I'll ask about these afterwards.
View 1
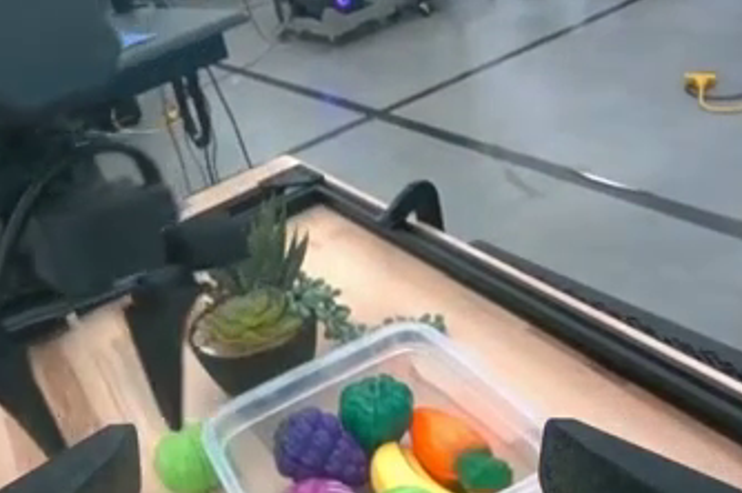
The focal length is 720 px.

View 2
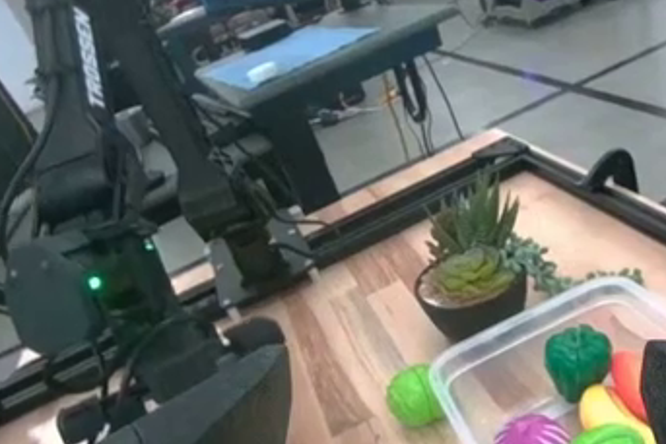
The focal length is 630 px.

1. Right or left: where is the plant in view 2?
Right
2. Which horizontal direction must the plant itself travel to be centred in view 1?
Right
